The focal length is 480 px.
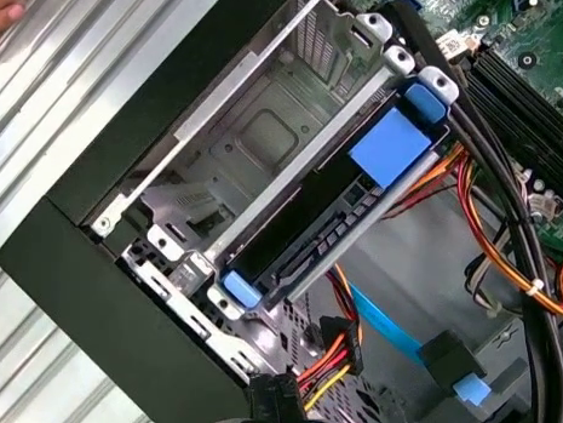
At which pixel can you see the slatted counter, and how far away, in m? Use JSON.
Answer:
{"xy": [4, 161], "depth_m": 0.358}

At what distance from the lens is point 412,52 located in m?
0.265

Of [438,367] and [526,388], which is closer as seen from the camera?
[438,367]

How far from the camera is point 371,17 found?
0.622 feet

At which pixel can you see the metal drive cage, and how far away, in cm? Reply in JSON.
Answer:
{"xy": [257, 136], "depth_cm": 34.7}

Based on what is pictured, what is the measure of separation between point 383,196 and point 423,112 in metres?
0.038

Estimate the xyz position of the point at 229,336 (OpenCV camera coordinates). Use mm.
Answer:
(-21, 49, 191)

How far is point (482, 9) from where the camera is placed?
0.320 m

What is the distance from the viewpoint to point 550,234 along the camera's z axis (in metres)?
0.334

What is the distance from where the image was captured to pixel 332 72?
287 millimetres

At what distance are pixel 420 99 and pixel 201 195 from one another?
6.51 inches

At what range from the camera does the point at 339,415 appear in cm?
24.5

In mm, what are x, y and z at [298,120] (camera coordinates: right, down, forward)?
(12, -66, 346)

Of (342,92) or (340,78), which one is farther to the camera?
(342,92)

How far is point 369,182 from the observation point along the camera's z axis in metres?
0.198

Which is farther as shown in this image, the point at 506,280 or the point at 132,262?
the point at 506,280

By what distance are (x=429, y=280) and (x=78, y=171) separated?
0.865ft

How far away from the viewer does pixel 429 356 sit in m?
0.155

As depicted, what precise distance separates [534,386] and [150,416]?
182 millimetres

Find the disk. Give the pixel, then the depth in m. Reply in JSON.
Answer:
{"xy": [342, 203], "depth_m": 0.200}
